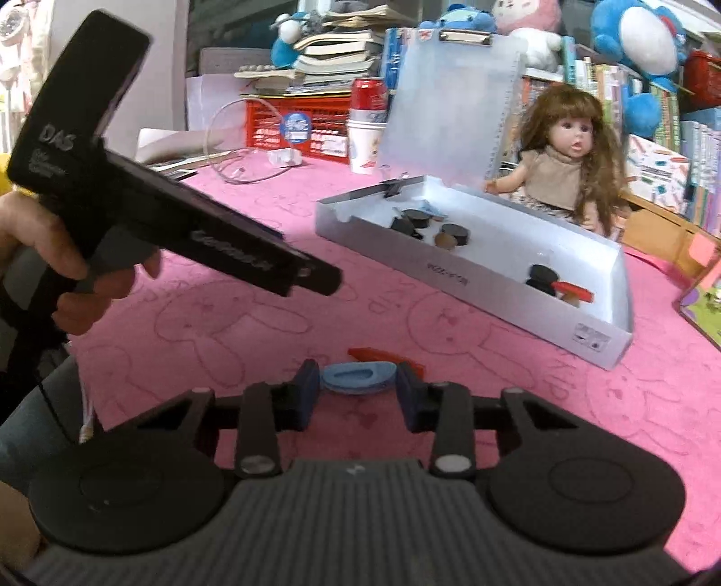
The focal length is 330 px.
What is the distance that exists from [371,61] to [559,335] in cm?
59.1

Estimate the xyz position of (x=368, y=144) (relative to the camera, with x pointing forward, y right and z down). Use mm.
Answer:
(575, 23, -259)

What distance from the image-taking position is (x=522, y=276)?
30.4 centimetres

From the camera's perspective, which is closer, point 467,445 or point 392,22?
point 467,445

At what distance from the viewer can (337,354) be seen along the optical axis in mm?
203

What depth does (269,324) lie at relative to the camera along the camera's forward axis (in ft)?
0.722

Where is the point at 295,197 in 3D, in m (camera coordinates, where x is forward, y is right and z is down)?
(0.449, -0.084, -0.124)

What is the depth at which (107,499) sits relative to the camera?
0.037 metres

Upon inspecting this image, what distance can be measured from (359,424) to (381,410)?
14 mm

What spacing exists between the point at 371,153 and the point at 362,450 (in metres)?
0.546

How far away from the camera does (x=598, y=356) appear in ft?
0.641

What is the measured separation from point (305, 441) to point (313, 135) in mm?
695

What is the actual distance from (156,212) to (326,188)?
41.9 cm

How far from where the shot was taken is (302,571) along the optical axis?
32mm

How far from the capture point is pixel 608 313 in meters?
0.258

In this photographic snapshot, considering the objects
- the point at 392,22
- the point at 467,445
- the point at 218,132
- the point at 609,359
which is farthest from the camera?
the point at 218,132

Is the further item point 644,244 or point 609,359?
point 644,244

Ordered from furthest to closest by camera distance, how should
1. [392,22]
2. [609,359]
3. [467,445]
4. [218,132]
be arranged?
[218,132], [392,22], [609,359], [467,445]

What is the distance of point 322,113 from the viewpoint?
665 mm

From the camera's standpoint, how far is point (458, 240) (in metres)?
0.345

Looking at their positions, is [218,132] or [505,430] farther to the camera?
[218,132]

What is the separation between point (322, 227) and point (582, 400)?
0.275 metres

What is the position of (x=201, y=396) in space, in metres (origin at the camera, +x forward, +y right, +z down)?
(0.082, -0.042, 0.030)
